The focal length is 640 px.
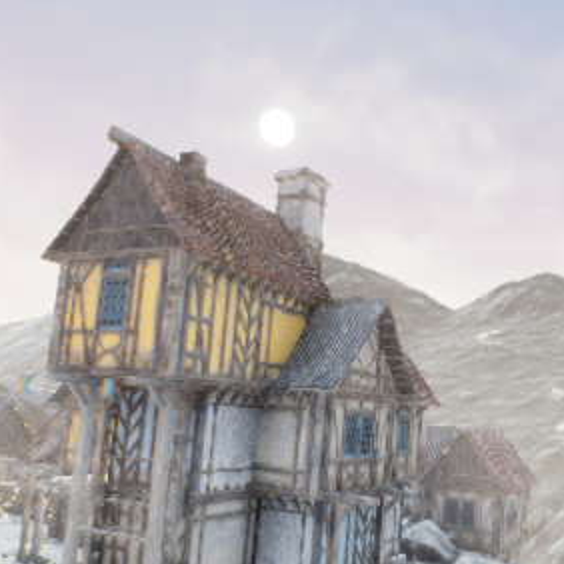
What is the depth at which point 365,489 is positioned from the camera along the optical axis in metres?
19.1

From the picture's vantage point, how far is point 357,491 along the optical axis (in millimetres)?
18763

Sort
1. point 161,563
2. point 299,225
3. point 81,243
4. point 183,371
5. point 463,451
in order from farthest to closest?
point 463,451 → point 299,225 → point 81,243 → point 161,563 → point 183,371

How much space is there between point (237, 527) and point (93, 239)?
8717mm

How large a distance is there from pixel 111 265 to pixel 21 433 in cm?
2862

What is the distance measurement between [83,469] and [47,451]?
2044 cm

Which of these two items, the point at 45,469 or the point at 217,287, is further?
the point at 45,469

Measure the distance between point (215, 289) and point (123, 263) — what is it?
230 centimetres

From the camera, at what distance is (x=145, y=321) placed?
16.3 m

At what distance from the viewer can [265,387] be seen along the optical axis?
18449mm

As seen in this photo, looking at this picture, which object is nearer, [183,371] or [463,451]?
[183,371]

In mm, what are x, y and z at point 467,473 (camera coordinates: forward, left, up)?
(30520, -9344, -9717)

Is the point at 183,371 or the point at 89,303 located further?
the point at 89,303

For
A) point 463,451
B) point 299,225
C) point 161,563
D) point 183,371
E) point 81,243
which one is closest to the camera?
point 183,371

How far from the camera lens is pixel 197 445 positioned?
17000 mm

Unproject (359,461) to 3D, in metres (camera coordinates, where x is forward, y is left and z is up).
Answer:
(18.95, -2.37, -5.48)

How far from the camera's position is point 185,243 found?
621 inches

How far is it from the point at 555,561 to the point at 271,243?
43.9 metres

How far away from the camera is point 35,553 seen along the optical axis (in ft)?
86.4

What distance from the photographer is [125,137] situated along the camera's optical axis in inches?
693

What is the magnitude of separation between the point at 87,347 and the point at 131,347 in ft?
4.74

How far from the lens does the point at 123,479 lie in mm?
18154

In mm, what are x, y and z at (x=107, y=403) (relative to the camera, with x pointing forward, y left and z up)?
(18583, 4624, -3423)
